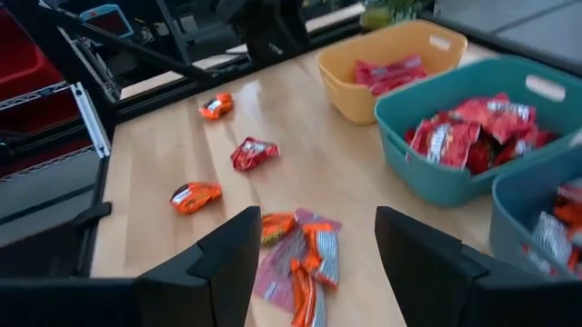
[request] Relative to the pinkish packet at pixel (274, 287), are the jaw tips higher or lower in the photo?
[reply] Higher.
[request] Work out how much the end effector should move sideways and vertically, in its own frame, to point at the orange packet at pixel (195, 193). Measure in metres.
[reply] 0.145m to the left; 0.123m down.
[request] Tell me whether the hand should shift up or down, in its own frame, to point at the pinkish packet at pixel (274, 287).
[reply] Down.
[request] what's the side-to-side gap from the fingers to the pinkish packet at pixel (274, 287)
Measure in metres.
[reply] 0.029m to the left.
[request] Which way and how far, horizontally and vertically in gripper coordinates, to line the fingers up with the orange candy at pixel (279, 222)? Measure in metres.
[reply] 0.026m to the left; 0.127m down.
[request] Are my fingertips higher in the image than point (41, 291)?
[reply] Yes.
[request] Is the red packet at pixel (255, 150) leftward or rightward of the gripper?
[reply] Left.
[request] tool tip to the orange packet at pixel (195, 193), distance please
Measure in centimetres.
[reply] 33.0cm.
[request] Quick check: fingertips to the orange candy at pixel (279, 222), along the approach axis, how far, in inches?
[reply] 8.0in.
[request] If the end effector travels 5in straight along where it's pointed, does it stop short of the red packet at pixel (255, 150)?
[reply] Yes.
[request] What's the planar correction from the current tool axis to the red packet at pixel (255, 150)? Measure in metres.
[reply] 0.066m to the left; 0.079m down.
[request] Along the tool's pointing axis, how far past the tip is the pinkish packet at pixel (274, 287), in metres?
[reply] 0.144m.
